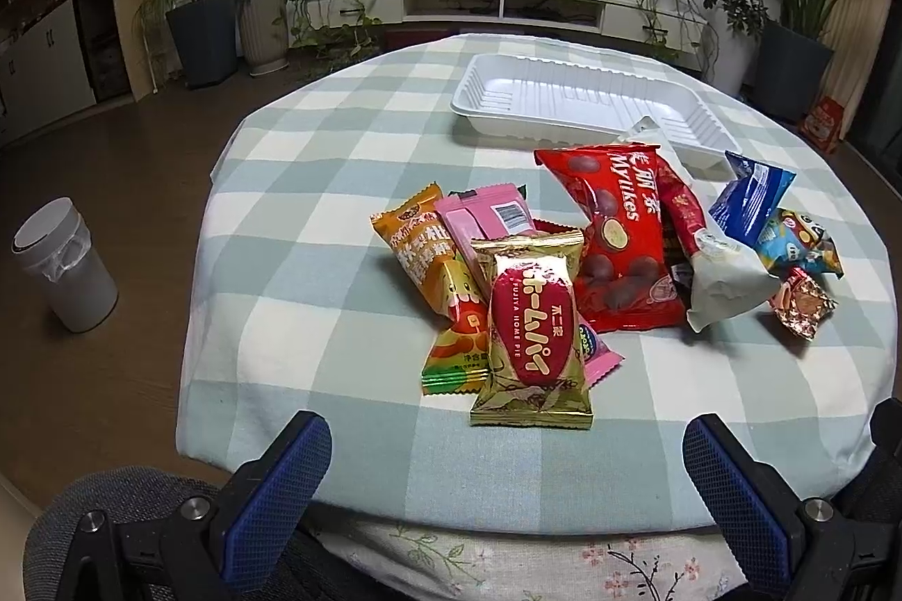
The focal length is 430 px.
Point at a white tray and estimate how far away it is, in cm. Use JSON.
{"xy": [509, 96], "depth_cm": 43.7}
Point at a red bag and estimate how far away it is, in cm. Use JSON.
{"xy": [625, 287], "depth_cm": 20.9}
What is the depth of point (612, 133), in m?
0.338
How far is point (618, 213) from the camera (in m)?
0.207
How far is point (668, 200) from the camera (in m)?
0.229
